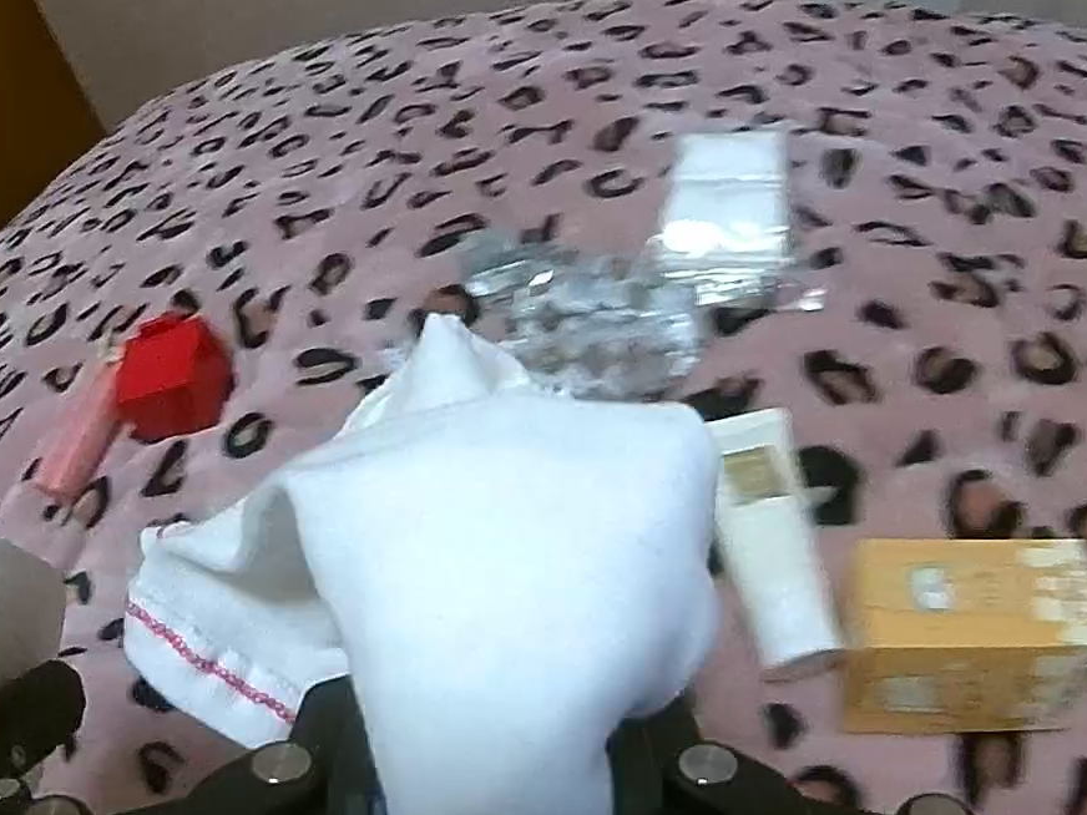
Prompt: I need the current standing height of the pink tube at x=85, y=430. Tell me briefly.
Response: I'd say 1.8 centimeters.

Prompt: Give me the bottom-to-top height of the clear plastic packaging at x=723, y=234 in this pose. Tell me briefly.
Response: I'd say 4.3 centimeters.

